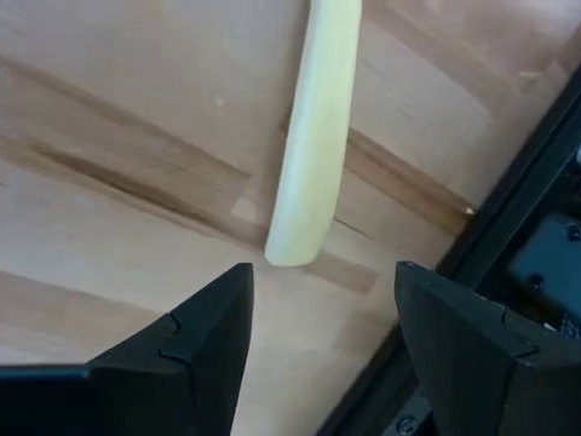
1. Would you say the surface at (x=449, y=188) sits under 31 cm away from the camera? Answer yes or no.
Yes
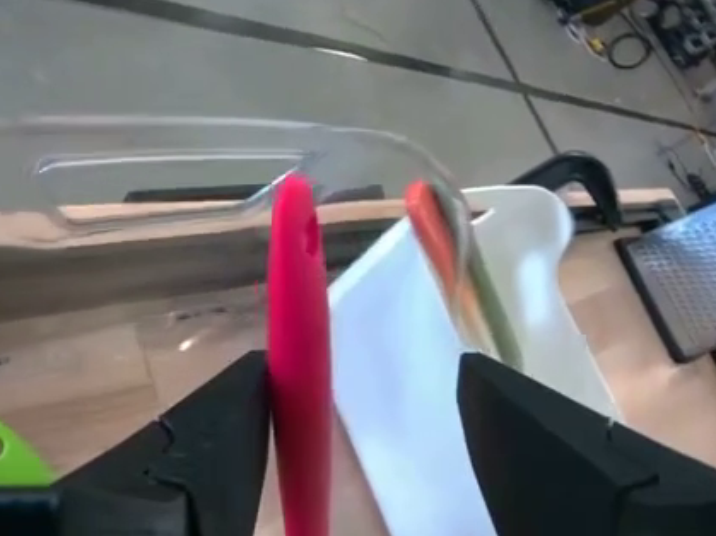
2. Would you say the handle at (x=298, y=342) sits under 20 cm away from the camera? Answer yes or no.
Yes
